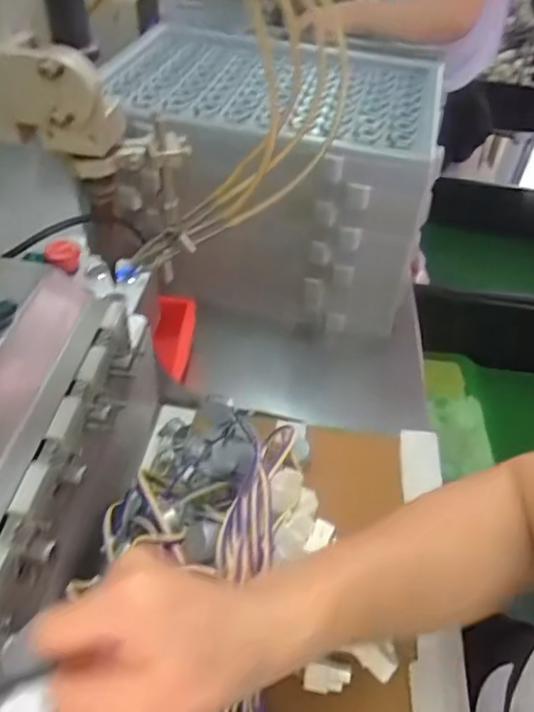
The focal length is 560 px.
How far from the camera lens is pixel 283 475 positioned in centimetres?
39.3

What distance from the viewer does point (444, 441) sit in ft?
3.016

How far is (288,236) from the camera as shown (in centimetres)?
63.1

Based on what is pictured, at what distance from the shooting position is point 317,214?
0.597 meters

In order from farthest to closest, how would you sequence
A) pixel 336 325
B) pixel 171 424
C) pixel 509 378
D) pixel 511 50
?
pixel 511 50, pixel 509 378, pixel 336 325, pixel 171 424

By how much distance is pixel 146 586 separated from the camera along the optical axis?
0.788 ft

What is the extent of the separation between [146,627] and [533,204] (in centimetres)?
137.8

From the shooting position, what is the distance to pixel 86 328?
364 millimetres

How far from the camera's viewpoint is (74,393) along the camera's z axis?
0.337 m

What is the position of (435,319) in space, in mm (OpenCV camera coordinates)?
(325, -70, 1075)

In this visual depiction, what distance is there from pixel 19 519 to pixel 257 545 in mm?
140

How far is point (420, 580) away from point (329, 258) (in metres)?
0.407

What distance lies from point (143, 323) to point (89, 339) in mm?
105

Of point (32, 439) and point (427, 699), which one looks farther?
point (427, 699)

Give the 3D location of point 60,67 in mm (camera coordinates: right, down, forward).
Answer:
(-84, -117, 228)

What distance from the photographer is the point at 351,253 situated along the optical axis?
62.5cm

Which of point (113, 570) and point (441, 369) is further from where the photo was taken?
point (441, 369)

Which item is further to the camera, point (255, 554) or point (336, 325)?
point (336, 325)

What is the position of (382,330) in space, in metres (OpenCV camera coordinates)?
(0.146, -0.032, 0.706)

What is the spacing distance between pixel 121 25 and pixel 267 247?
1.721 feet

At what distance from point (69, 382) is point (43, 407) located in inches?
0.96

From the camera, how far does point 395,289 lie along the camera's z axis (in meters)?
0.652

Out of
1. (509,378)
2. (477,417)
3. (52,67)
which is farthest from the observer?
(509,378)
